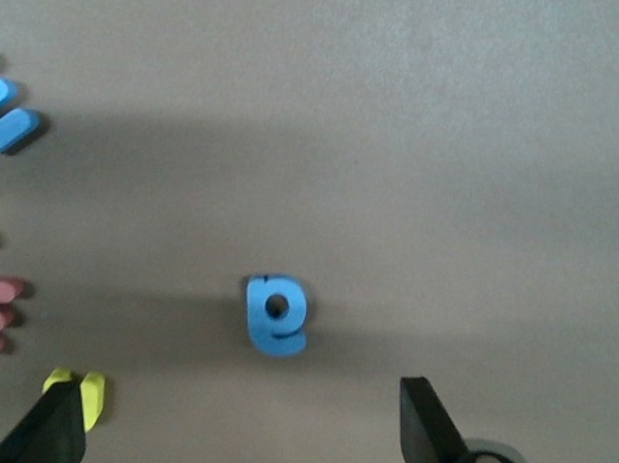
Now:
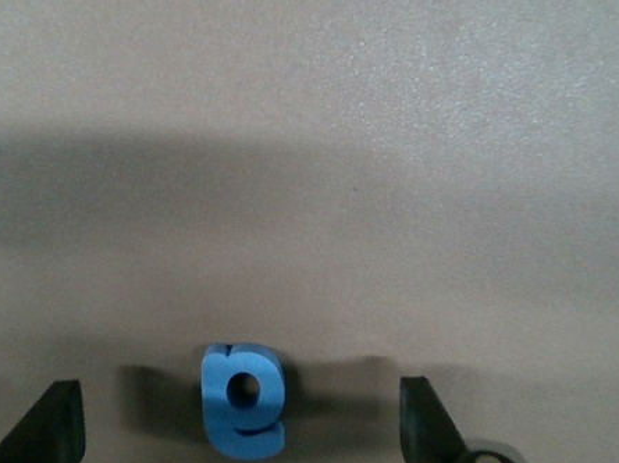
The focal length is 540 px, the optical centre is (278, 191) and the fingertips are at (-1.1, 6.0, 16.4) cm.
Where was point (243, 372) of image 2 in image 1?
[276, 294]
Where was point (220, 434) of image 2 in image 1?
[260, 338]
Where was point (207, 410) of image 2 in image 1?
[251, 322]
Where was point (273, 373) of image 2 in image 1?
[298, 295]
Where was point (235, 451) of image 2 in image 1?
[271, 349]
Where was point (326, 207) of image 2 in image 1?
[335, 175]
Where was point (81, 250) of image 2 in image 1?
[155, 209]
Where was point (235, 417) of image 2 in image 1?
[271, 326]
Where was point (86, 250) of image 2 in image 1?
[159, 209]
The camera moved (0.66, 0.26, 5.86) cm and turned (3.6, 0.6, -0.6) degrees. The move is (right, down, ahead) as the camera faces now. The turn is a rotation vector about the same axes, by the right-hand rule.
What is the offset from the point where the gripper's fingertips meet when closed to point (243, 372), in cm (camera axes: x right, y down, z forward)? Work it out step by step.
Match in image 1: (276, 294)
Lens distortion: small
Without the rotation = (276, 294) rotated by (-3.6, -0.6, 0.6) degrees = (269, 330)
Shift in y = 330 - 372 = -42 px
Pixels from centre = 330 - 191 = 139 px
Depth = (focal length * move down - pixels from centre * move ahead) / shift = (540 * 0.26 - 139 * 5.86) / (-42) = (140.4 - 814.54) / (-42) = -674.14 / (-42) = 16.1 cm
Right of the camera = (x - centre x) * depth / focal length = (243 - 278) * 16.1 / 540 = -1.0 cm
Down from the camera = (y - centre y) * depth / focal length = (372 - 191) * 16.1 / 540 = 5.4 cm
Offset = (right, down, depth) - fingertips = (-1.0, 5.4, 16.1) - (-1.1, 6.0, 16.4) = (0.1, -0.6, -0.3) cm
Between the fingers? yes
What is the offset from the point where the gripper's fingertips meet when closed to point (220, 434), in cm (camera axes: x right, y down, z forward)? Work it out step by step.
Match in image 1: (260, 338)
Lens distortion: small
Without the rotation = (260, 338) rotated by (-3.6, -0.6, 0.6) degrees = (252, 375)
Shift in y = 375 - 434 = -59 px
Pixels from centre = 375 - 191 = 184 px
Depth = (focal length * move down - pixels from centre * move ahead) / shift = (540 * 0.26 - 184 * 5.86) / (-59) = (140.4 - 1078.24) / (-59) = -937.84 / (-59) = 15.9 cm
Right of the camera = (x - centre x) * depth / focal length = (220 - 278) * 15.9 / 540 = -1.7 cm
Down from the camera = (y - centre y) * depth / focal length = (434 - 191) * 15.9 / 540 = 7.2 cm
Offset = (right, down, depth) - fingertips = (-1.7, 7.2, 15.9) - (-1.1, 6.0, 16.4) = (-0.6, 1.2, -0.5) cm
Between the fingers? maybe
